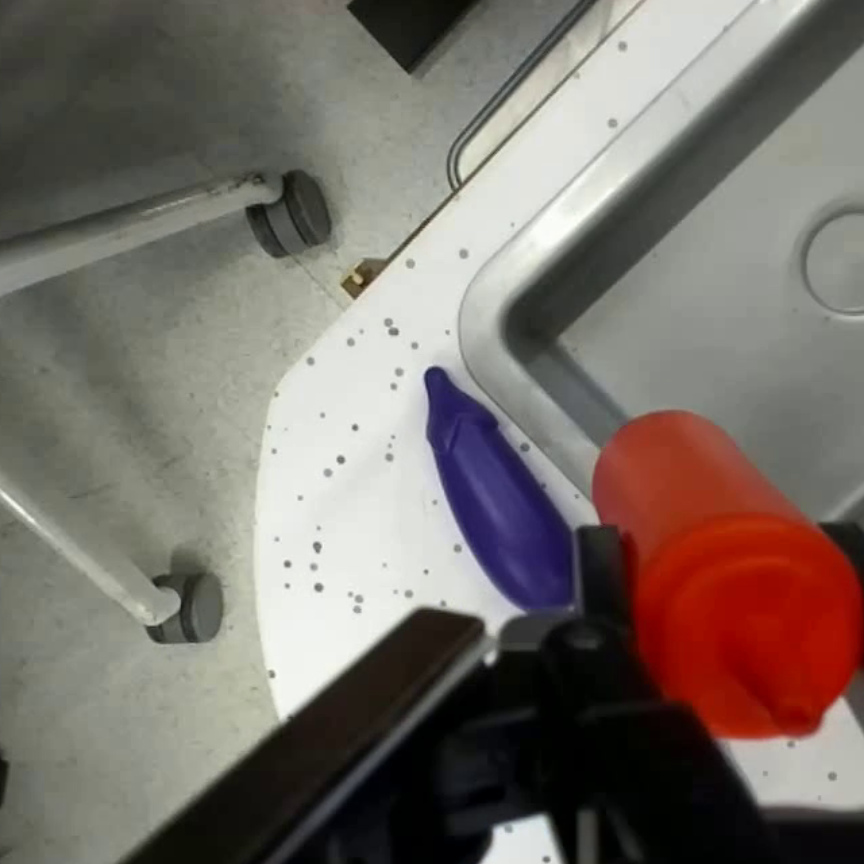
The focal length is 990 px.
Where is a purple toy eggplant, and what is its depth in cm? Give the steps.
Pixel: (512, 524)
Edge pixels: (455, 516), (526, 468)
Span in pixels = sqrt((526 - 455)^2 + (516 - 468)^2) = 86 px
Actual span ≈ 2.7 cm
Depth = focal length * actual span / span in pixels = 990 * 2.7 / 86 = 31.1 cm
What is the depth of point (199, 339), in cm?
87.0
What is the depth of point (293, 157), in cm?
83.3
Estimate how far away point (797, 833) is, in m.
0.09
